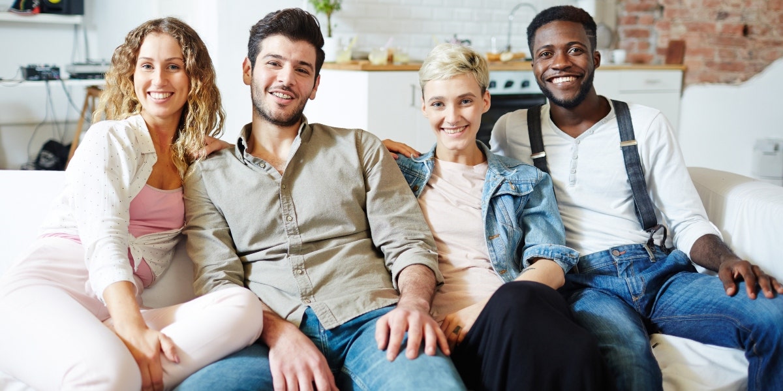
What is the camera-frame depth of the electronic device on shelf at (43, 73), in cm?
406.6
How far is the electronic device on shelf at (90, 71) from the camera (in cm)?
414.5
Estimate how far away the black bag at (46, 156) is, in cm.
424.6
